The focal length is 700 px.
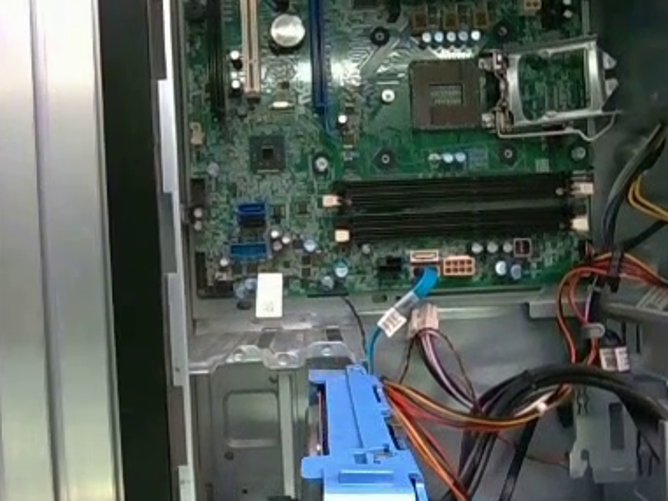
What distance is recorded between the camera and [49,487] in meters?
0.437

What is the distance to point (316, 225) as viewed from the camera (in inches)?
16.58

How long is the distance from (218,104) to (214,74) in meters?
0.018

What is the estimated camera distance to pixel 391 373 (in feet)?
1.421

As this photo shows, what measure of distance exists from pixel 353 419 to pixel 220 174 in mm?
258

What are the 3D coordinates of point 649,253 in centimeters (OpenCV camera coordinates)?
(19.7, 0.2, 43.6)

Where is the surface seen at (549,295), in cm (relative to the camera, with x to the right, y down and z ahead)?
(13.4, 2.8, 43.4)

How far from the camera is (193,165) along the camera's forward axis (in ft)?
1.375

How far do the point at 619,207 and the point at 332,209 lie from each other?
172 mm

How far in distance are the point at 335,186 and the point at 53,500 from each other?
0.885 feet

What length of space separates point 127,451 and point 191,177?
19.7 centimetres

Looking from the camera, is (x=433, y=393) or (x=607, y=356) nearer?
(x=607, y=356)

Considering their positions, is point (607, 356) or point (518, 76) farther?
point (518, 76)

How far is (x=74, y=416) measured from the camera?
0.437m

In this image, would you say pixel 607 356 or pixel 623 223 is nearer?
pixel 607 356

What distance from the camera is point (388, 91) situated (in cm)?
42.1

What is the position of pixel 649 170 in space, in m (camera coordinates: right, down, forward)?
(0.197, -0.050, 0.437)

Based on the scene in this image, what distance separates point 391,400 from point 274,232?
119 mm

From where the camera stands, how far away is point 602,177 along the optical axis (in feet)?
1.425

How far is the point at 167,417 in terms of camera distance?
265 millimetres

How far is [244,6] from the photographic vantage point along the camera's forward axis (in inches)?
16.14
